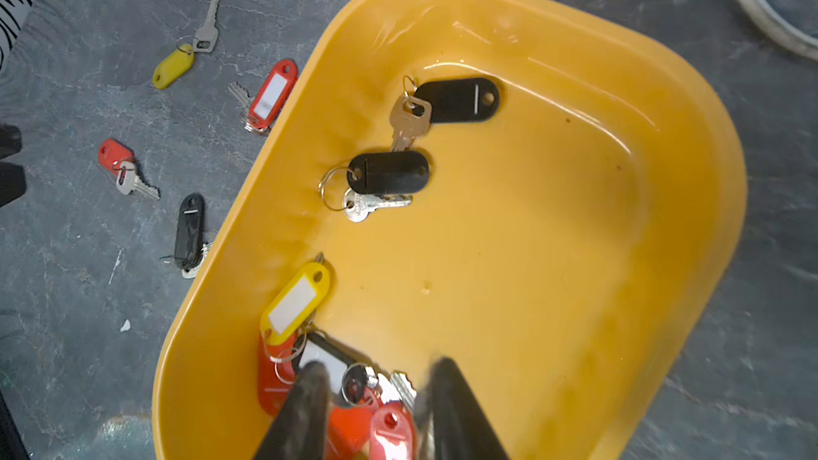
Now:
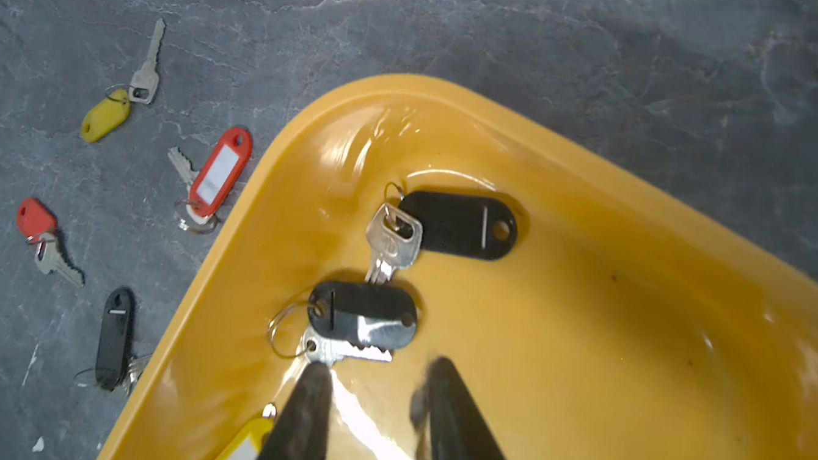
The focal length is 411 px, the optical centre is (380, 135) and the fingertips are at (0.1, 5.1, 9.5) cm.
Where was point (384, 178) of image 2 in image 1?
[402, 73]
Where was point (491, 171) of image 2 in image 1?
[480, 59]
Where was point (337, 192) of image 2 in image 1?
[368, 79]
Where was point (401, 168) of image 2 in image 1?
[414, 66]
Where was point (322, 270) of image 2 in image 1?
[357, 148]
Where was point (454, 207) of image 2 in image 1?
[454, 89]
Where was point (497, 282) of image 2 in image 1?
[485, 136]
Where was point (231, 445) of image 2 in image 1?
[290, 282]
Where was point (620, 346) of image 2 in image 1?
[571, 164]
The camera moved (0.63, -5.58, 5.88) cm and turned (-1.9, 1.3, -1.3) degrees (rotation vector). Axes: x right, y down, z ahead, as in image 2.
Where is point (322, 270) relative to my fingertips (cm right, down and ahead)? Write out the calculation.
In image 1: (357, 148)
Lens distortion: small
With the camera's turn undone = (357, 148) rotated by (1.9, -1.3, 1.3) degrees = (348, 134)
Shift in y = 134 - 270 = -136 px
Pixels from centre = 134 - 135 = -1 px
Depth = (focal length * move down - pixels from centre * move ahead) / shift = (411 * (-5.58) - (-1) * 5.88) / (-136) = (-2293.38 - (-5.88)) / (-136) = -2287.5 / (-136) = 16.8 cm
Right of the camera ~ -2.3 cm
Down from the camera ~ 5.1 cm
Offset = (right, down, depth) - fingertips = (-2.3, 5.1, 16.8) - (0.1, 5.1, 9.5) = (-2.4, 0.0, 7.3) cm
Between the fingers? no
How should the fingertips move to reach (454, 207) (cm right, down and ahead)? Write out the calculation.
In image 1: (454, 89)
Lens distortion: small
With the camera's turn undone = (454, 89) rotated by (1.9, -1.3, 1.3) degrees = (446, 77)
Shift in y = 77 - 207 = -130 px
Pixels from centre = 77 - 135 = -58 px
Depth = (focal length * move down - pixels from centre * move ahead) / shift = (411 * (-5.58) - (-58) * 5.88) / (-130) = (-2293.38 - (-341.04)) / (-130) = -1952.34 / (-130) = 15.0 cm
Right of the camera ~ 2.7 cm
Down from the camera ~ 2.4 cm
Offset = (right, down, depth) - fingertips = (2.7, 2.4, 15.0) - (0.1, 5.1, 9.5) = (2.6, -2.7, 5.5) cm
Between the fingers? no
